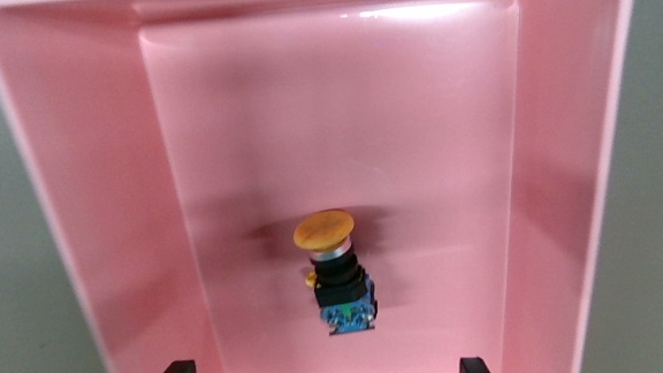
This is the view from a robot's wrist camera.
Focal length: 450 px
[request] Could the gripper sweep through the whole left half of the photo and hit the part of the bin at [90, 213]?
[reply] yes
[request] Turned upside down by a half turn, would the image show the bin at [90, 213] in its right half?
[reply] yes
